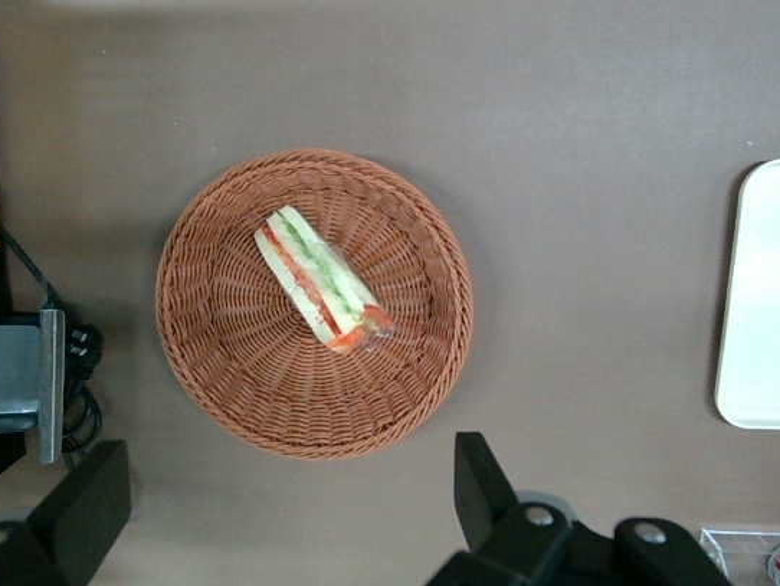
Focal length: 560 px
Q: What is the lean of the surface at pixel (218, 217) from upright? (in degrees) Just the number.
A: 30
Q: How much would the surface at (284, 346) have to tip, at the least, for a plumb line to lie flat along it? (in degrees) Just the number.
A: 88
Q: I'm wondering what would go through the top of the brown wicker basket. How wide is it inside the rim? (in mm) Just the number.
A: 273
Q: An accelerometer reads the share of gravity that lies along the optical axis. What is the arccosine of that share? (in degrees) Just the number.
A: 14
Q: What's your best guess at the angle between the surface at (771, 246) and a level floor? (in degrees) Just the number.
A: 1
